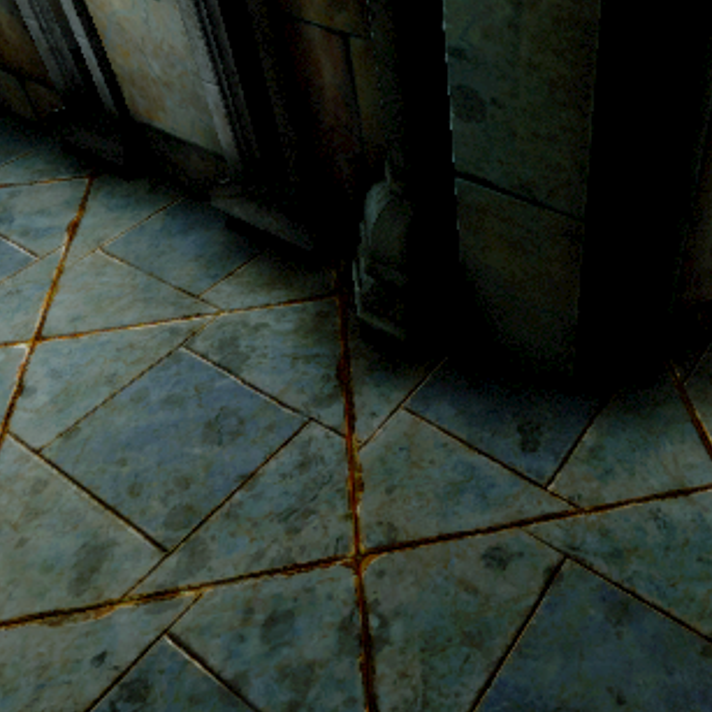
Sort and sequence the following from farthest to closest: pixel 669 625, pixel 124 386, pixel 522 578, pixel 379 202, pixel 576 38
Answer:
1. pixel 124 386
2. pixel 379 202
3. pixel 522 578
4. pixel 669 625
5. pixel 576 38

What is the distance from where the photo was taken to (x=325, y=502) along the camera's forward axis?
195cm

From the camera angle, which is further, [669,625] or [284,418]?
[284,418]

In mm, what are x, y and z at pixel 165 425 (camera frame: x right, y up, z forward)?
(-498, -184, 2217)

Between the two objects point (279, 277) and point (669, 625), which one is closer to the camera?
point (669, 625)

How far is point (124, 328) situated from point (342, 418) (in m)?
0.83

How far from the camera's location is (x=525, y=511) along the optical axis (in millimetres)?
1824

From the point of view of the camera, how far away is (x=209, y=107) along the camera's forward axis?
248cm

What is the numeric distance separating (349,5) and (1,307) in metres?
1.57

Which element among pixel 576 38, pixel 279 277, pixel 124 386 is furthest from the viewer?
pixel 279 277

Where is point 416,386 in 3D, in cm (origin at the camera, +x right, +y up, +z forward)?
(19, -8, 216)

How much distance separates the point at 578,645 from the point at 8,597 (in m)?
1.31

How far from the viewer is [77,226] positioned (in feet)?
9.73

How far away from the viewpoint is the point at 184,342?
8.01ft

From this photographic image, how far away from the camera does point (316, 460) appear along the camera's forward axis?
204 cm

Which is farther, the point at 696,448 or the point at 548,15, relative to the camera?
the point at 696,448

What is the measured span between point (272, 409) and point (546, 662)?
101 centimetres

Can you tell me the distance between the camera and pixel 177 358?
2.40 metres

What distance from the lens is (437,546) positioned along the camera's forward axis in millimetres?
1807

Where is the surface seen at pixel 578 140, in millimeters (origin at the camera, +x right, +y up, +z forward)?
(467, 451, 1465)

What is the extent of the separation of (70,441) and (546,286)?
136 centimetres

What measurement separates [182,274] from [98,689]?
4.44ft

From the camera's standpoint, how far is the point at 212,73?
2.35m
